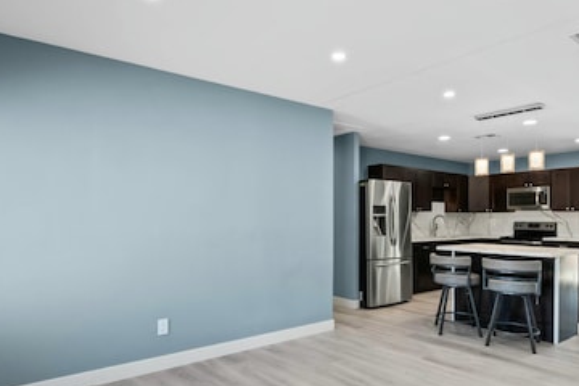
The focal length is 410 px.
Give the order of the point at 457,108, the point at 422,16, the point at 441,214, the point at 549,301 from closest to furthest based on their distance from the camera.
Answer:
the point at 422,16 → the point at 549,301 → the point at 457,108 → the point at 441,214

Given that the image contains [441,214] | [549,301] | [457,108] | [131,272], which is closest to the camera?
[131,272]

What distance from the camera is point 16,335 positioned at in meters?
3.03

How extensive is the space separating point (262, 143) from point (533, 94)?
116 inches

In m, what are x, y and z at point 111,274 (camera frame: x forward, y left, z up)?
(3.47, 1.48, -0.70)

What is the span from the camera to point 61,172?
334cm

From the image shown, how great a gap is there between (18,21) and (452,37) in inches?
122

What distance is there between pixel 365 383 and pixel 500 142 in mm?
5375

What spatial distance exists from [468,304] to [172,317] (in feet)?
11.7

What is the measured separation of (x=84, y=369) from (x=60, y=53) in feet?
8.25

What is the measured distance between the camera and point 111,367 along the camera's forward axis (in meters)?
3.38

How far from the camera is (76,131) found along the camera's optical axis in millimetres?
3443

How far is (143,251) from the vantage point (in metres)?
3.64

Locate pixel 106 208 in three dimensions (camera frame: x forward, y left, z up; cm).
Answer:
(350, 150, -15)

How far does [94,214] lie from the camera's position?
3.44m

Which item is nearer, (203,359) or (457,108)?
(203,359)

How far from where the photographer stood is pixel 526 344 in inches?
161

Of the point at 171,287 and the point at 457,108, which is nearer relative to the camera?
the point at 171,287

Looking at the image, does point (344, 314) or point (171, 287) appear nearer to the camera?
point (171, 287)

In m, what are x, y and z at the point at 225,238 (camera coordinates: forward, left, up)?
(4.11, 0.62, -0.49)

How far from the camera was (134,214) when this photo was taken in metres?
3.62

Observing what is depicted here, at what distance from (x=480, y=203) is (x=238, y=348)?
649 cm

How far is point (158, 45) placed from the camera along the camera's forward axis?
3.42 metres
